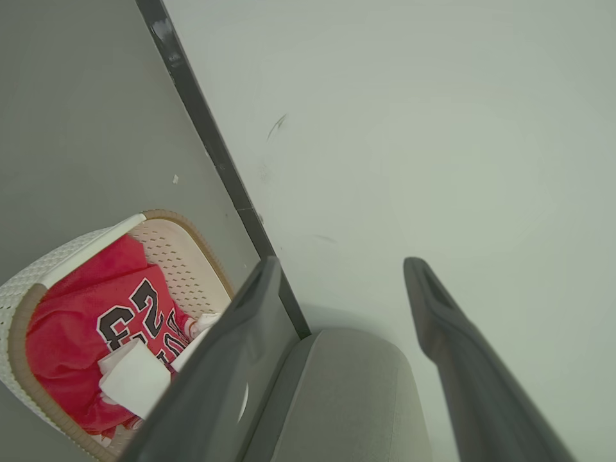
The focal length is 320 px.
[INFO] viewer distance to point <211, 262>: 0.446 meters
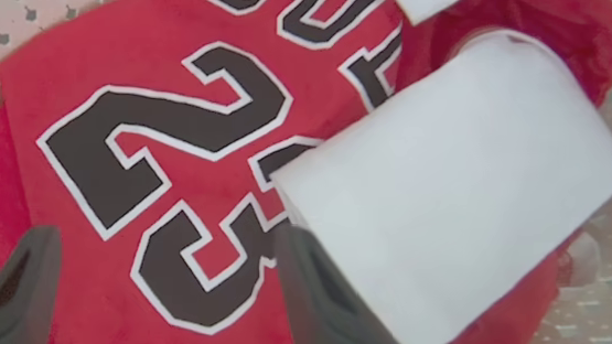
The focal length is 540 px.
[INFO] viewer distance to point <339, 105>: 0.183 meters
